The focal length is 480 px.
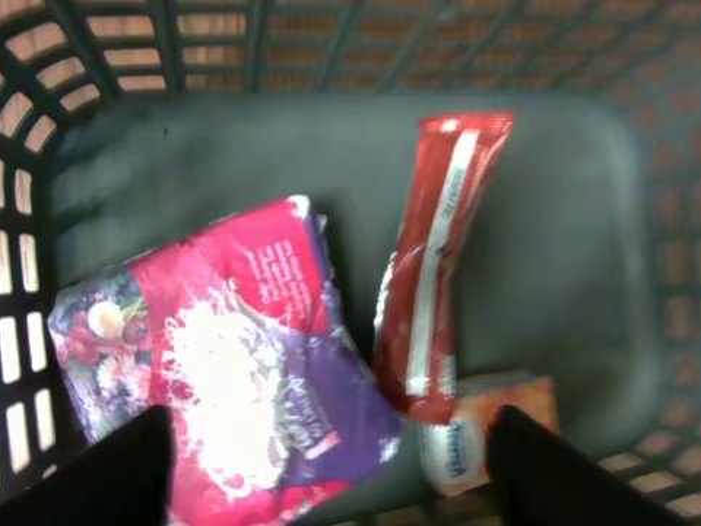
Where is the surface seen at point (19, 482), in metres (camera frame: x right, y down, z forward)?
(-0.132, 0.087, 0.181)

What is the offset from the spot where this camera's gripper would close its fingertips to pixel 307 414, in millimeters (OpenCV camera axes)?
(-15, 35, 122)

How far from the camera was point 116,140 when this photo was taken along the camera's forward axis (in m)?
0.240

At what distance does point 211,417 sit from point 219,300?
2.05 inches

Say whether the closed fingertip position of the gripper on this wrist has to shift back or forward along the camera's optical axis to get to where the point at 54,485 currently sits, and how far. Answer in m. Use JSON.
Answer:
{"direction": "back", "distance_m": 0.035}

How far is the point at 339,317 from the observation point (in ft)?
0.749

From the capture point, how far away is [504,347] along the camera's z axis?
0.303 meters

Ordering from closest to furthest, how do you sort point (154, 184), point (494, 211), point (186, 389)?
point (186, 389) < point (154, 184) < point (494, 211)

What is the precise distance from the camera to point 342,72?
0.246m

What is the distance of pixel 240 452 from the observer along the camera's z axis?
209 mm

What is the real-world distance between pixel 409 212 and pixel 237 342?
0.113m

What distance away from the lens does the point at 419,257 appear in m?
0.243

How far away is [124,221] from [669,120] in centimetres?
32.3

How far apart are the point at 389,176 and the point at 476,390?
5.30 inches

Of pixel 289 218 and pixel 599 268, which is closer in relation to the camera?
pixel 289 218

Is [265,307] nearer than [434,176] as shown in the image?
Yes

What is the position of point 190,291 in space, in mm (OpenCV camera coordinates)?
(-70, 12, 203)

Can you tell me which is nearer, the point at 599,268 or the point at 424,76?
the point at 424,76

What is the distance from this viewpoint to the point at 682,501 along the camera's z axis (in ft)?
0.825

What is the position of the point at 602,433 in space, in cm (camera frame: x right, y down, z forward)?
(16.2, 10.9, 31.0)

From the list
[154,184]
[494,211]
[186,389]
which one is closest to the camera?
[186,389]

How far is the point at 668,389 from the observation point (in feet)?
0.995

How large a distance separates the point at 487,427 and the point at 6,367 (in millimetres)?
235

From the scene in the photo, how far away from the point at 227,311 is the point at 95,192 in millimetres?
101

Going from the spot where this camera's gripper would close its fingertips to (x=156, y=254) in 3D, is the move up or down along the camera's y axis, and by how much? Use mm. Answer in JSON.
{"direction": "up", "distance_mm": 38}

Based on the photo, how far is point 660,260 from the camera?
311 millimetres

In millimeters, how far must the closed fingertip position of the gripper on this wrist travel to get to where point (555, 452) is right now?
43
